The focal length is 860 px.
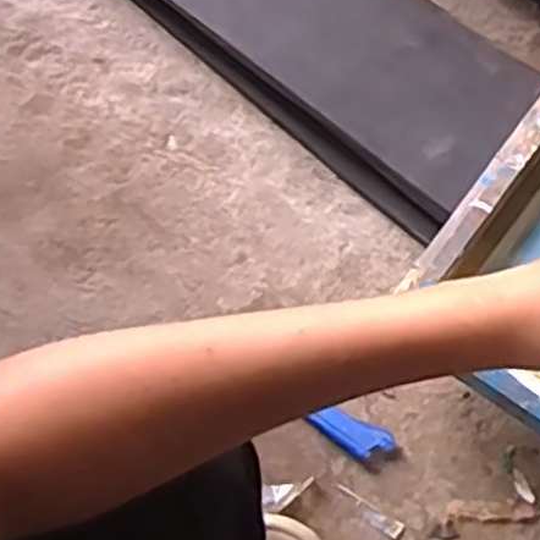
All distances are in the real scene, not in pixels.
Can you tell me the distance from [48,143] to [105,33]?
14.8 cm

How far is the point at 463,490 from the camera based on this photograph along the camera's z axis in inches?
29.37

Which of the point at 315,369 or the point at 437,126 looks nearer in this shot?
the point at 315,369

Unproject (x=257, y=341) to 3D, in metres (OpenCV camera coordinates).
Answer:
(-0.004, 0.025, 0.307)

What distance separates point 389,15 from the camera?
889mm

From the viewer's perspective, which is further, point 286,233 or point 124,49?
point 124,49

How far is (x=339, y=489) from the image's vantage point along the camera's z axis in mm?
753

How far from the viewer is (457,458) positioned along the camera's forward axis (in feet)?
2.489

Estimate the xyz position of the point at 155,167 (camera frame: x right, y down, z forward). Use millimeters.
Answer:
(-117, -105, 904)

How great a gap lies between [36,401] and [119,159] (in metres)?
0.633

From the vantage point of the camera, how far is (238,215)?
874 millimetres

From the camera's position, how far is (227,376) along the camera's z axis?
30.5 cm

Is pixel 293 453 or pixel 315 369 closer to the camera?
pixel 315 369

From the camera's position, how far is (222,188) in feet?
2.913

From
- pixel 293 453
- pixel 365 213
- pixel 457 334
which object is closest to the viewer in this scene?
pixel 457 334

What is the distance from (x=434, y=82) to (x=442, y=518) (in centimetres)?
41.9

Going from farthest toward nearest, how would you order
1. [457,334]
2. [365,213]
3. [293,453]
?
[365,213], [293,453], [457,334]

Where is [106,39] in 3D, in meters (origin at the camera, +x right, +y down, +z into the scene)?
(-0.178, -0.254, 0.969)

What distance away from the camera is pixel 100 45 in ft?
3.171

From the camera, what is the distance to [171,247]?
2.824 feet

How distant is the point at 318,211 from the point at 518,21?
0.331m

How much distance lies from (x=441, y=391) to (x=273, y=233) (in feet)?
0.748

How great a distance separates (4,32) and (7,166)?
0.572 ft
